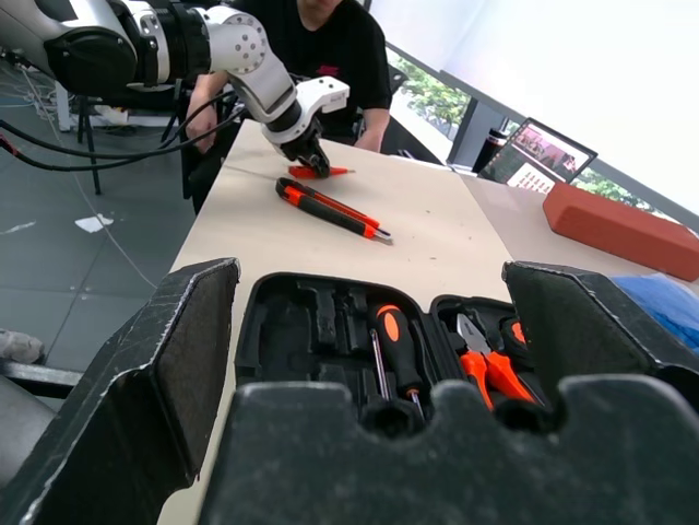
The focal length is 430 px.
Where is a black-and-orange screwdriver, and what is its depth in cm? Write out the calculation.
Position in the image: (391, 322)
Endpoints: (390, 364), (416, 357)
Size in the image = sqrt((416 - 390)^2 + (364 - 357)^2) = 27 px
Physical size: about 2.0 cm
Depth = focal length * physical size / size in the image = 430 * 2.0 / 27 = 31.9 cm
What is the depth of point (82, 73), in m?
0.32
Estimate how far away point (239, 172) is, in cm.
54.4
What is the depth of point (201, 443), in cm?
7.1
